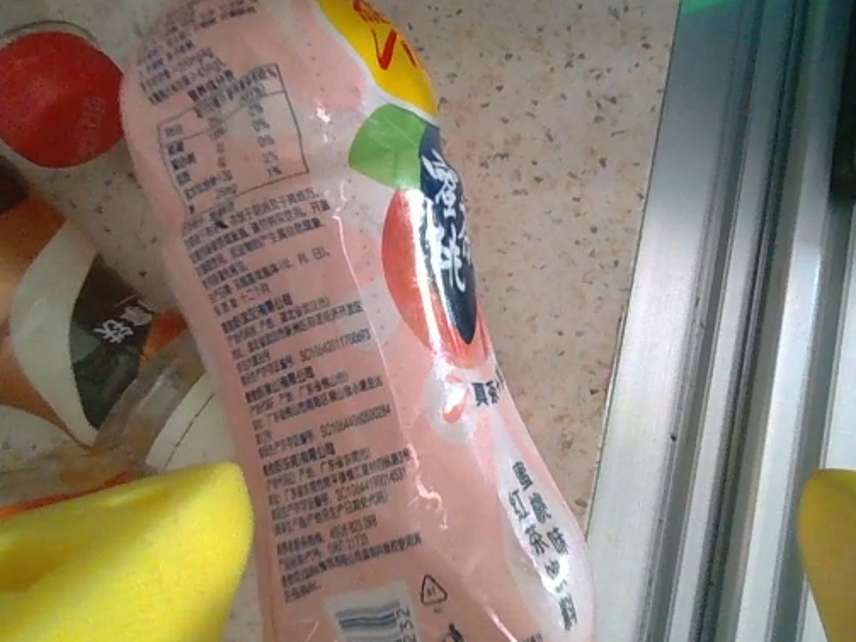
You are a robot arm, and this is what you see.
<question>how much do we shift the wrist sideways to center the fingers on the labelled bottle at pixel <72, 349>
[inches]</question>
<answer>left 3.9 in</answer>
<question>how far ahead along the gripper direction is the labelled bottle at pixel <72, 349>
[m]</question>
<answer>about 0.050 m</answer>
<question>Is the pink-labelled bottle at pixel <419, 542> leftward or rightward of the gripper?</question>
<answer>left</answer>
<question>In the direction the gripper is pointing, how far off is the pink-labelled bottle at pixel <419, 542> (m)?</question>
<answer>about 0.016 m</answer>
